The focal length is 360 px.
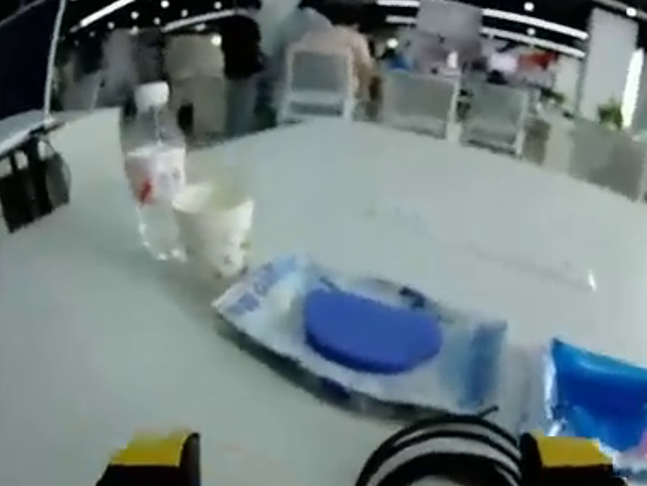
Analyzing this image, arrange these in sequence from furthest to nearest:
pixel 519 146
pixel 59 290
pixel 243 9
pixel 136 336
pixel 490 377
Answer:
pixel 243 9, pixel 519 146, pixel 59 290, pixel 136 336, pixel 490 377

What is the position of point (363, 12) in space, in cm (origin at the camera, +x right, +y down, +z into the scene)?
(30.9, -212.4, 284.3)

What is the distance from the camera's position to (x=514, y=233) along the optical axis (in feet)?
1.447

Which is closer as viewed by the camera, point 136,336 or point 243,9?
point 136,336

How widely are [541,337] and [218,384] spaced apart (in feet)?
0.864

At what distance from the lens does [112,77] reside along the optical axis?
4184mm

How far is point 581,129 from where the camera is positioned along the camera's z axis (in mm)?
1392

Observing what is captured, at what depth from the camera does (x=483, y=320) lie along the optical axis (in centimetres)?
26.8

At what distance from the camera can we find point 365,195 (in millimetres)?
522

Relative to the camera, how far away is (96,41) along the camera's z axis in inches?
151.57

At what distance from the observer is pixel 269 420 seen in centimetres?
20.1

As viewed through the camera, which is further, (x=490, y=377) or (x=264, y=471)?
(x=490, y=377)

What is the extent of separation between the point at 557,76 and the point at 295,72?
182.61 inches

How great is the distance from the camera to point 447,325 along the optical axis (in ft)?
0.881

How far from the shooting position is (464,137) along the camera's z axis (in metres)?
2.731

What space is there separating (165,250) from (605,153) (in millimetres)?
1826

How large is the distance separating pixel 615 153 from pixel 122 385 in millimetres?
1905

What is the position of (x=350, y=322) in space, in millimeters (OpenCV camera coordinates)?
(19, 59, 264)

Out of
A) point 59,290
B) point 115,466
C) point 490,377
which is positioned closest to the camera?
point 115,466

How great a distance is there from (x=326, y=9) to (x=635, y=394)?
367.4cm

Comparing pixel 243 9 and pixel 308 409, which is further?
pixel 243 9

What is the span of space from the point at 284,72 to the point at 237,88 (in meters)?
0.898

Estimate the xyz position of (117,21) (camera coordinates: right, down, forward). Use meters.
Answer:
(-3.205, -3.439, 4.131)
